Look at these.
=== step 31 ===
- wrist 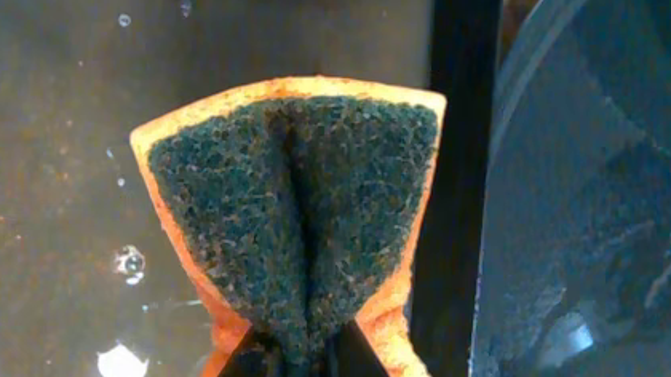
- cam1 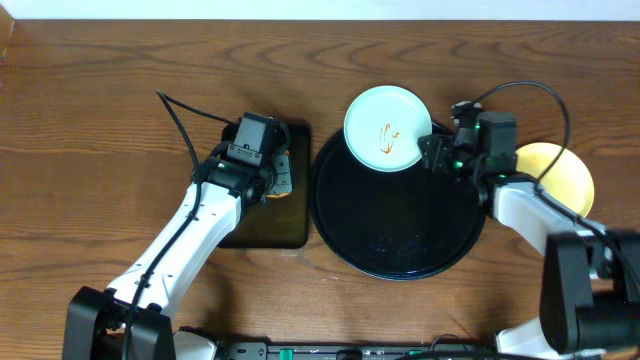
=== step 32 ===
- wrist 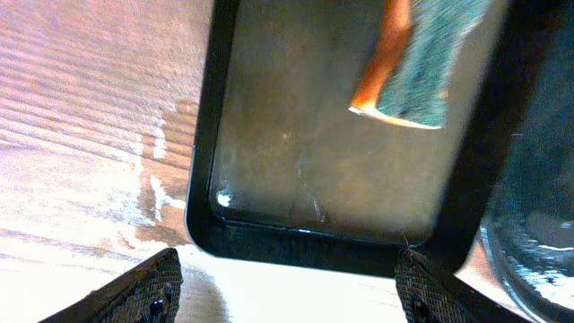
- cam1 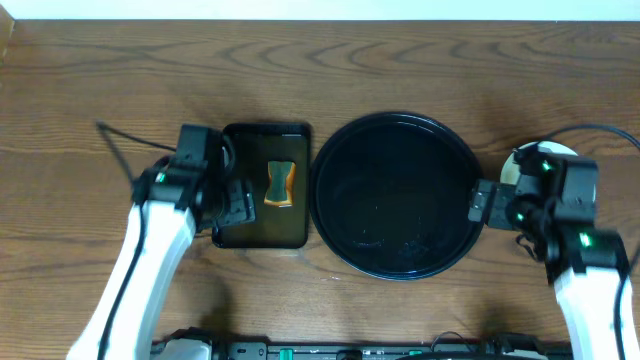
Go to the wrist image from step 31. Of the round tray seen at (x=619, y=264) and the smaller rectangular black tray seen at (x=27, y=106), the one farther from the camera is the round tray.
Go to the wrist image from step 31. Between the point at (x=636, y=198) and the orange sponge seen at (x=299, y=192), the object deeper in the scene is the point at (x=636, y=198).
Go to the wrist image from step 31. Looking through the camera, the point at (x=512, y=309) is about 208 millimeters away.
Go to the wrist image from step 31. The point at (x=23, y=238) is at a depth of 168 millimeters.
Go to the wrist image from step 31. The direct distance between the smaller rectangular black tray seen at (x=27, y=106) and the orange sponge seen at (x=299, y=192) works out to 124 millimeters.
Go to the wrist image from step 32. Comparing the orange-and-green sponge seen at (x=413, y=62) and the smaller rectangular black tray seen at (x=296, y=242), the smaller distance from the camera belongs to the orange-and-green sponge.
